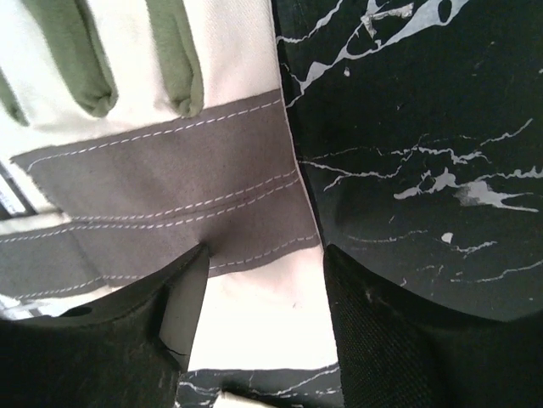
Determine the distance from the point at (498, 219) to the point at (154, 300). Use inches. 6.0 inches.
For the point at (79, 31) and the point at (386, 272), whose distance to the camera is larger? The point at (386, 272).
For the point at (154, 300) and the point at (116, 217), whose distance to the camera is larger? The point at (116, 217).
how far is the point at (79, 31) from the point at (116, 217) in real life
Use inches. 2.9 inches.
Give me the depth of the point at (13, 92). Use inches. 4.9 inches.
